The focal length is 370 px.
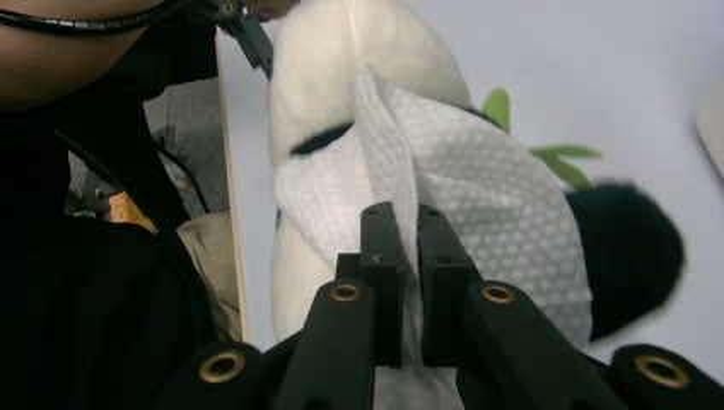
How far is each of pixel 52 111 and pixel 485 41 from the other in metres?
0.455

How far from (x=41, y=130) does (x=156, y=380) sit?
31.1 centimetres

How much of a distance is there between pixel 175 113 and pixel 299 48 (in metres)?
1.580

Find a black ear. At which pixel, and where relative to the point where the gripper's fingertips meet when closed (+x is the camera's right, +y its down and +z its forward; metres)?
(629,248), offset (0.071, 0.006, -0.002)

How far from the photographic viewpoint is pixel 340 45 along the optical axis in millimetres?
159

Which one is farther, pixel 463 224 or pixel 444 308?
pixel 463 224

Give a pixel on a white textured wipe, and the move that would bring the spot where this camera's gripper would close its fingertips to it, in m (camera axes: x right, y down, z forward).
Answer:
(478, 197), offset (0.024, -0.009, -0.007)

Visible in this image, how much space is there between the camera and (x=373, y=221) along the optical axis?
9.4cm

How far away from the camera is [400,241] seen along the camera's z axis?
0.291 ft

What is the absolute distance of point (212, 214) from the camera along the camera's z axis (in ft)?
1.448

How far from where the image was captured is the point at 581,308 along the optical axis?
99 millimetres

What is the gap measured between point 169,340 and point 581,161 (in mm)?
369

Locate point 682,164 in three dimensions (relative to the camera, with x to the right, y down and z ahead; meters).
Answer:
(0.224, -0.028, 0.258)

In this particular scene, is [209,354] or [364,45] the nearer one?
[209,354]

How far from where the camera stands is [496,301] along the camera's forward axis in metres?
0.066

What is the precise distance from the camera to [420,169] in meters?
0.110

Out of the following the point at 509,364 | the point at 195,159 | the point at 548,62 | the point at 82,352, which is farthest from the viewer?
the point at 195,159

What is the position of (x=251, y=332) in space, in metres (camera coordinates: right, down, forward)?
(-0.075, 0.087, 0.252)

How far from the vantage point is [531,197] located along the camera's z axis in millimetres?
107
